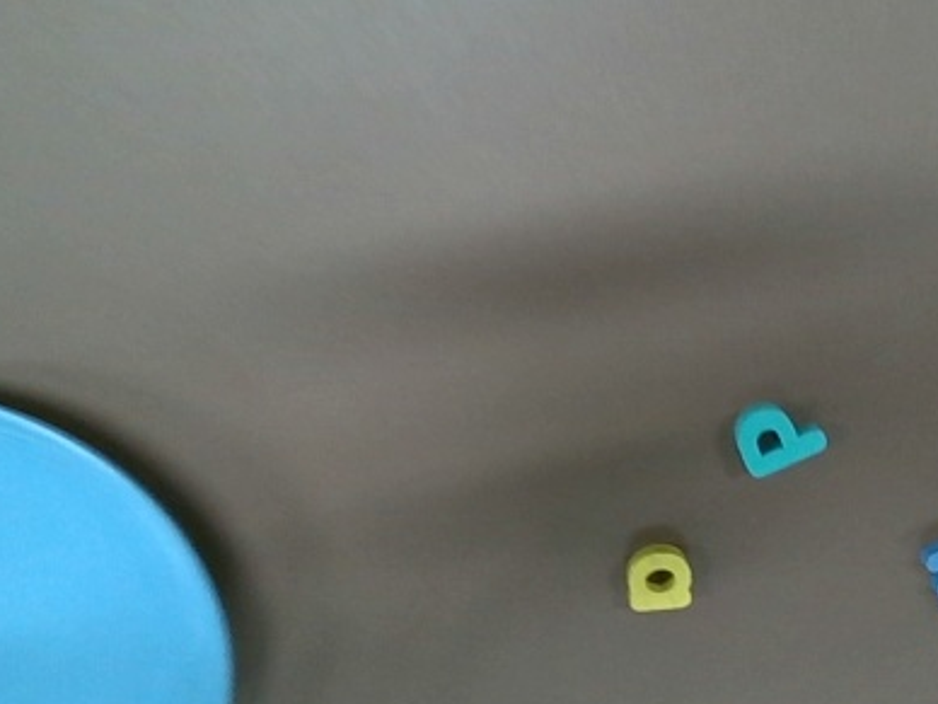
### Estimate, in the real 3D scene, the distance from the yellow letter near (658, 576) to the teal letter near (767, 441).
around 69 mm

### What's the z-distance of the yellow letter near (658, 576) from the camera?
around 369 mm

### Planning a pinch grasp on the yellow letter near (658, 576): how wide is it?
around 25 mm

